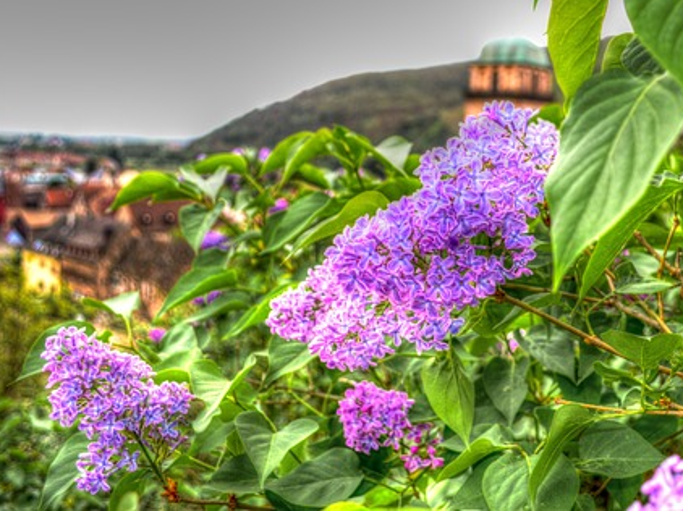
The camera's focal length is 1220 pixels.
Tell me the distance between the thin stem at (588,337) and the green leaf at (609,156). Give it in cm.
From the thin stem at (588,337) to the green leaf at (609,156) it is 15.3 centimetres.

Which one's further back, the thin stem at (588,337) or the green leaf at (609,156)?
Ranking the thin stem at (588,337) and the green leaf at (609,156) by depth, the farther comes out as the thin stem.

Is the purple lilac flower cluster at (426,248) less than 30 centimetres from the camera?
No

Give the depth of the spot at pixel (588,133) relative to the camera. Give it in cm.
The estimated depth of the spot at pixel (588,133) from the camera is 51.7 centimetres.

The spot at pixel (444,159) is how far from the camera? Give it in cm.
Judging by eye, the spot at pixel (444,159) is 59.0 centimetres from the camera.

